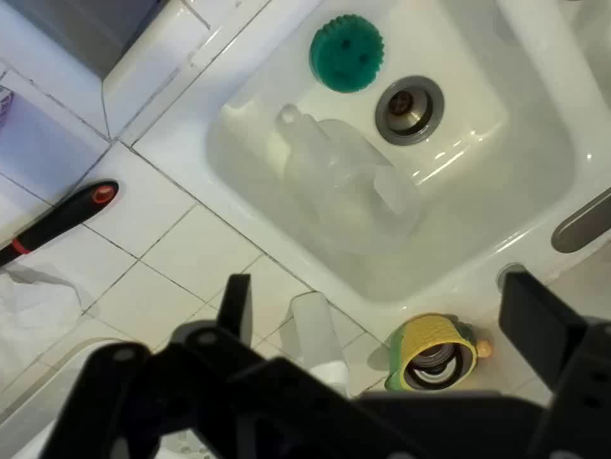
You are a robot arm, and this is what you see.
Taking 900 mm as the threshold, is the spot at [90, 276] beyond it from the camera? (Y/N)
N
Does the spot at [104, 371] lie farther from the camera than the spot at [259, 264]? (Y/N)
N
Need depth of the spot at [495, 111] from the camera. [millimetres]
about 775 mm
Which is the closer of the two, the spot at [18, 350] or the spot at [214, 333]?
the spot at [214, 333]
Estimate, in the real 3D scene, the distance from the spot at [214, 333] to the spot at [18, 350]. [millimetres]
about 637 mm
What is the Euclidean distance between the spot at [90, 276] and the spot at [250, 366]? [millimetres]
about 550 mm
